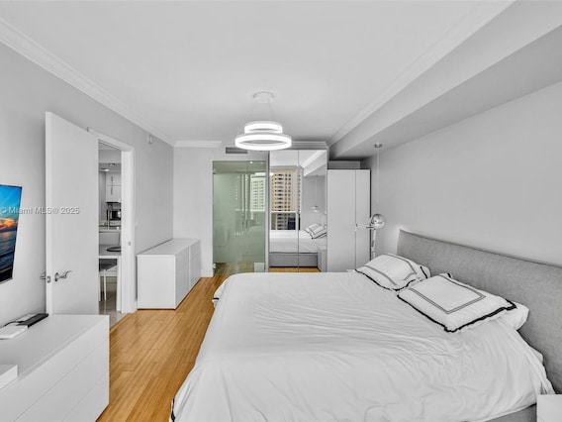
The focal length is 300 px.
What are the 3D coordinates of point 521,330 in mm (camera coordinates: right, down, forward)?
(1613, 801, 2084)

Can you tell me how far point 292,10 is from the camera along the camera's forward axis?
178 centimetres

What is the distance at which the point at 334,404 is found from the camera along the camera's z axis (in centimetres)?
164

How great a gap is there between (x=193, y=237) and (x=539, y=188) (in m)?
5.07

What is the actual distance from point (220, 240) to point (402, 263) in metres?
3.74

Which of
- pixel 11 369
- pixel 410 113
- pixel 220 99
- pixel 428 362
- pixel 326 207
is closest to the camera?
pixel 11 369

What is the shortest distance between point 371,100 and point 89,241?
322 cm

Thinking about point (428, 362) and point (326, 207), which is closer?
point (428, 362)

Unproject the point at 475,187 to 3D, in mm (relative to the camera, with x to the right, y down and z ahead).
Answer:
(1703, -204, 2712)

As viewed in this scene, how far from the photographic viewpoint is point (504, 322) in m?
2.00

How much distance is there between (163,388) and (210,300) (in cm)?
214

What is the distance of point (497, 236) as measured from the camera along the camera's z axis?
248cm

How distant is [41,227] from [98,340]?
987 millimetres

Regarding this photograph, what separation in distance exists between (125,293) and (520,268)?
4240 mm

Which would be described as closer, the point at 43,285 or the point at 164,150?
the point at 43,285

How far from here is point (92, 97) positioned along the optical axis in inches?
116

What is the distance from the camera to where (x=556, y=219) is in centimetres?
200

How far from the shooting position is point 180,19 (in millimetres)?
1830

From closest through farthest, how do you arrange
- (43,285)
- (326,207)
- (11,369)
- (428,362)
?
(11,369) < (428,362) < (43,285) < (326,207)

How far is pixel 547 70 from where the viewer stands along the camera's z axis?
183 centimetres

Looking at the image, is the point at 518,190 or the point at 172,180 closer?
the point at 518,190

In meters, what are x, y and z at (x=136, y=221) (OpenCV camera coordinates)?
(-2.00, 0.14, 4.05)

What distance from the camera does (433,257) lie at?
10.1ft
